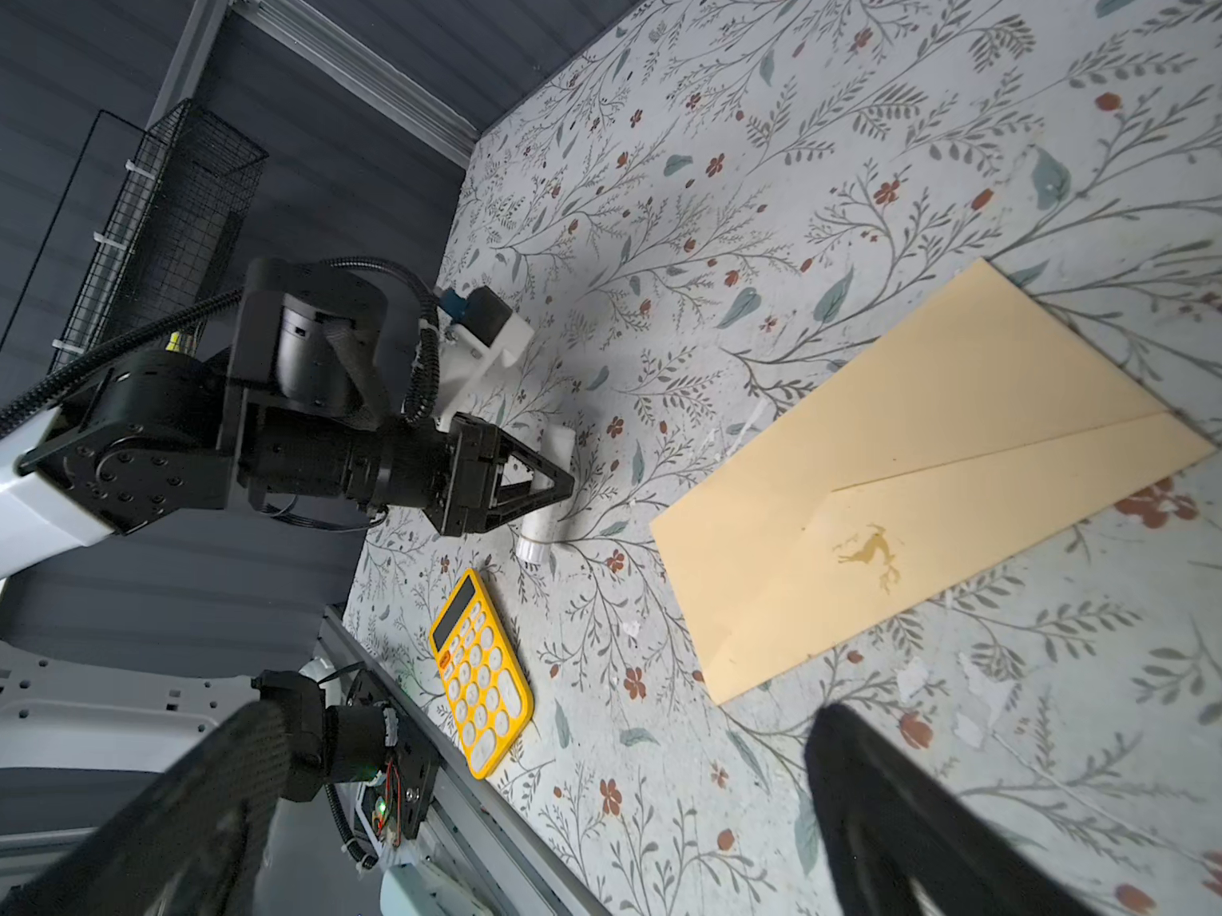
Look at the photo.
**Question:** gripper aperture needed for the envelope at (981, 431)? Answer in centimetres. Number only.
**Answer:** 10.8

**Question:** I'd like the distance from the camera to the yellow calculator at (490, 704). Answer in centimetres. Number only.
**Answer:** 42.3

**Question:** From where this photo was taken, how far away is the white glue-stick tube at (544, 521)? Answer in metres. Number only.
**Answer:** 0.414

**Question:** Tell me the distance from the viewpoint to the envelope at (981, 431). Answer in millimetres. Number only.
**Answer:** 230

